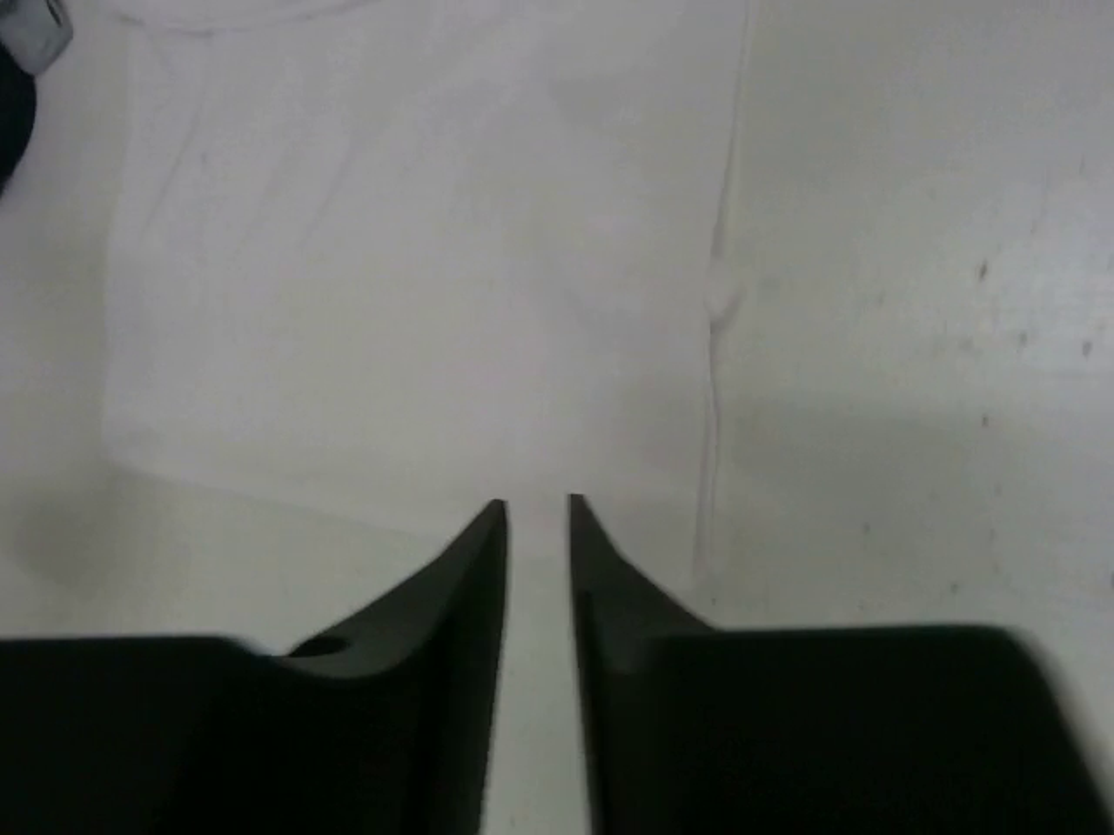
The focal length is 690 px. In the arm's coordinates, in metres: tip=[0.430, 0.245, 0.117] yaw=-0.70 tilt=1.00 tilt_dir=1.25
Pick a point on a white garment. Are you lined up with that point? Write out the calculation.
White garment: at (411, 247)
Spot straight below the gripper: (682, 486)
Gap right in the image ≈ -0.112 m
Gap up in the image ≈ 0.095 m
Image right, in the arm's axes = (cos(yaw), sin(yaw)) = (cos(-0.70), sin(-0.70)) = (0.765, -0.644)
Image up, in the arm's axes = (-sin(yaw), cos(yaw)) = (0.644, 0.765)
Move = gap right × image right + gap up × image up = -0.112 × (0.765, -0.644) + 0.095 × (0.644, 0.765) = (-0.025, 0.145) m
Target = tip + move = (0.430, 0.245) + (-0.025, 0.145) = (0.405, 0.390) m
Distance to move = √((-0.025)² + 0.145²) = 0.147 m
Lined up (within 0.02 m)? 0.147 ≥ 0.02, so no
